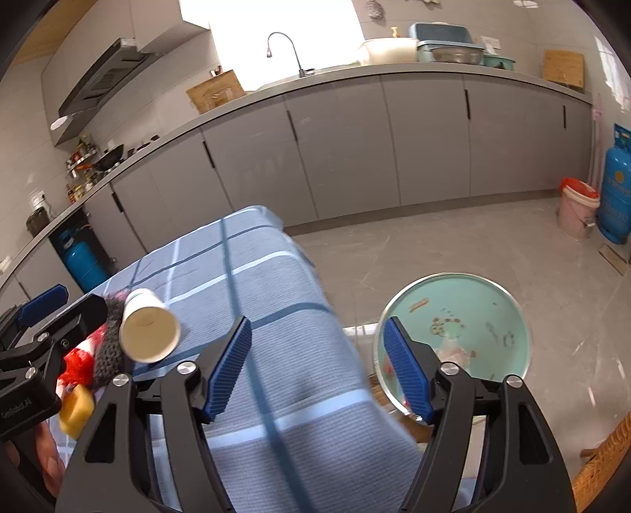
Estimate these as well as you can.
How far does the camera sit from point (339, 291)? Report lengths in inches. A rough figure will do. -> 37 inches
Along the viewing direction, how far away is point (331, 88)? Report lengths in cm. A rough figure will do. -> 83 centimetres
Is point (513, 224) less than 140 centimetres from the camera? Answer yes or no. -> Yes
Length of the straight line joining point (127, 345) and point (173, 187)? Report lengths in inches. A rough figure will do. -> 48 inches
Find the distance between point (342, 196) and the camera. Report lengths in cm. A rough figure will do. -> 114 centimetres
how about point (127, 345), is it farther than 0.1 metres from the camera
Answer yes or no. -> Yes
